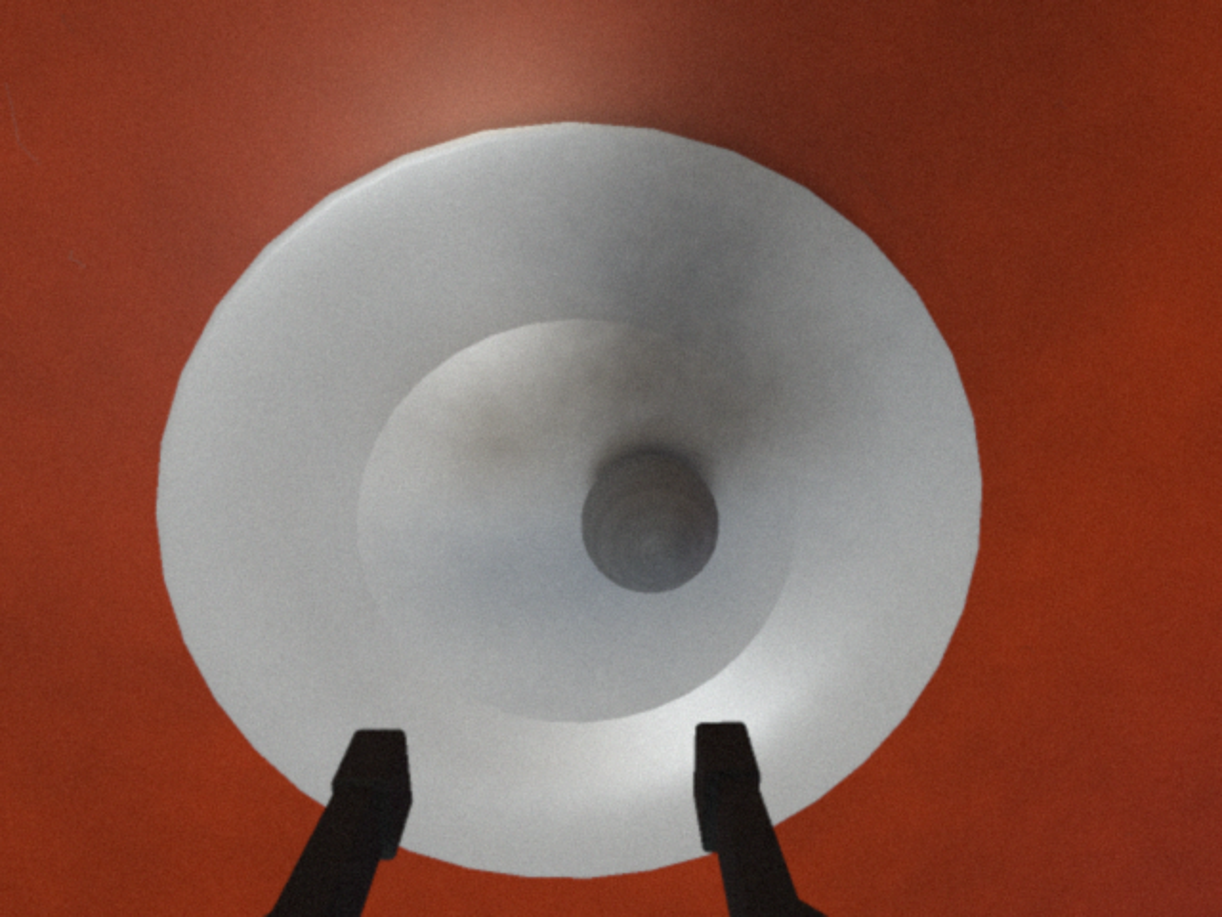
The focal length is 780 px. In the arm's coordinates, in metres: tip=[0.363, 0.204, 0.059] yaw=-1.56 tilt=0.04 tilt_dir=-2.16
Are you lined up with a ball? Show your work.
Ball: at (650, 524)
Where the gripper would land: (557, 521)
Gap right in the image ≈ 0.027 m
Gap up in the image ≈ 0.017 m
Image right, in the arm's axes = (cos(yaw), sin(yaw)) = (cos(-1.56), sin(-1.56)) = (0.011, -1.000)
Image up, in the arm's axes = (-sin(yaw), cos(yaw)) = (1.000, 0.011)
Move = gap right × image right + gap up × image up = 0.027 × (0.011, -1.000) + 0.017 × (1.000, 0.011) = (0.017, -0.027) m
New position = tip + move = (0.363, 0.204) + (0.017, -0.027) = (0.380, 0.177) m
Length of the move = √(0.017² + (-0.027)²) = 0.032 m
Lined up (within 0.02 m)? 0.032 ≥ 0.02, so no
